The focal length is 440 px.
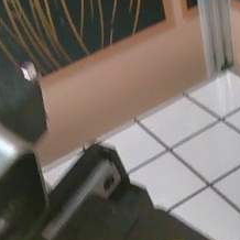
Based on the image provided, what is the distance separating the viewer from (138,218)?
0.135m

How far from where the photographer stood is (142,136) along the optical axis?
70.4 cm

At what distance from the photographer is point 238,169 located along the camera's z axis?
23.46 inches

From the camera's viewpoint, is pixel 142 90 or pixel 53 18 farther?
pixel 142 90

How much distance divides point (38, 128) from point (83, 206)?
3.9cm

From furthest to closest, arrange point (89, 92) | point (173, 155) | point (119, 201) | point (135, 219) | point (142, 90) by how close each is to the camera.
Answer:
point (142, 90) > point (89, 92) > point (173, 155) > point (119, 201) > point (135, 219)

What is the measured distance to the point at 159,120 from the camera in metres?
0.726

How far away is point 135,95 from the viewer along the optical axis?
802 millimetres

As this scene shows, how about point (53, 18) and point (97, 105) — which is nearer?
point (53, 18)

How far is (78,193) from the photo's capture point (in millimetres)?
149

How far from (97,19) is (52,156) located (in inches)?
9.44

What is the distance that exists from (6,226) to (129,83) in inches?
27.31

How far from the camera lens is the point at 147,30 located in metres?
0.758

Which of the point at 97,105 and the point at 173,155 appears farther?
the point at 97,105

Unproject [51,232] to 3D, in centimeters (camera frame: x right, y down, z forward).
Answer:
(-2.2, 3.6, 13.8)

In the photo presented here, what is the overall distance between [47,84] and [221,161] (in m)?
0.305

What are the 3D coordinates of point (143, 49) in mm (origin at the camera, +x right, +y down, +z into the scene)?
(41, -123, 772)

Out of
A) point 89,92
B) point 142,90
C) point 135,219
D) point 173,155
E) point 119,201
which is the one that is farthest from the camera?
point 142,90

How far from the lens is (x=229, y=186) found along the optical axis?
0.574 meters

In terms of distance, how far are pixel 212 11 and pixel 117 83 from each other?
0.211 metres

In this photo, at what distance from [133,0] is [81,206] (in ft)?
2.046

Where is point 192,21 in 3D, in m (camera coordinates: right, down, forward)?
(0.129, -0.175, 0.795)

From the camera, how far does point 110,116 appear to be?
0.781 m
